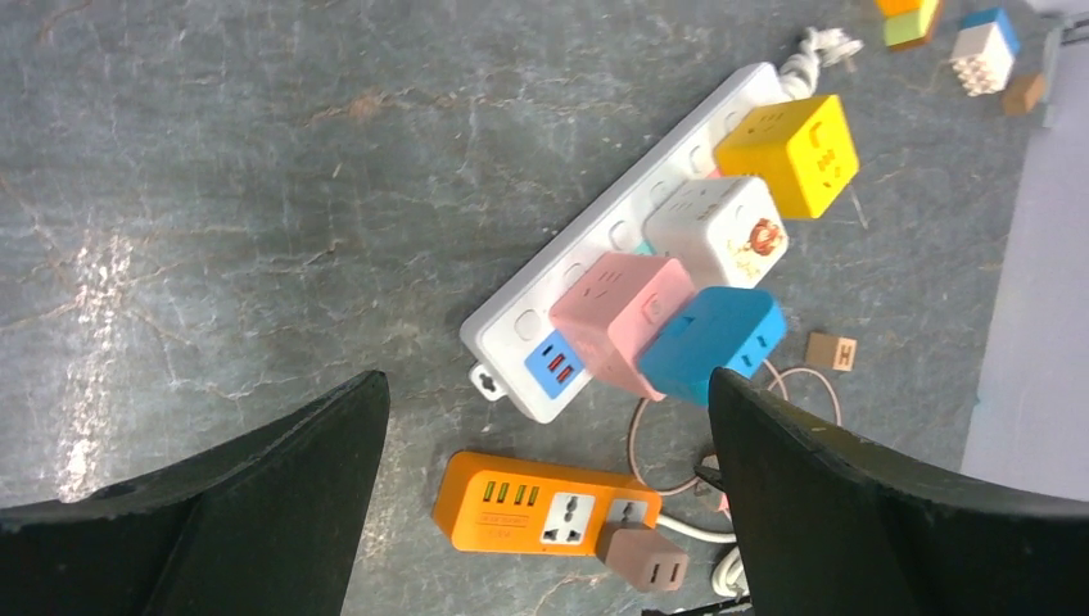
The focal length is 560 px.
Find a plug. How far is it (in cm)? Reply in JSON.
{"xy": [641, 555], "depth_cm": 34.1}
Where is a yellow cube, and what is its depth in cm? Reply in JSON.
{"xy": [787, 146], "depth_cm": 33.4}
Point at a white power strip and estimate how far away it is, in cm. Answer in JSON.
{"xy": [509, 327], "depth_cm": 31.5}
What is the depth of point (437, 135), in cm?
31.0
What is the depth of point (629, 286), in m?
0.297
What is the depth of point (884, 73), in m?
0.532
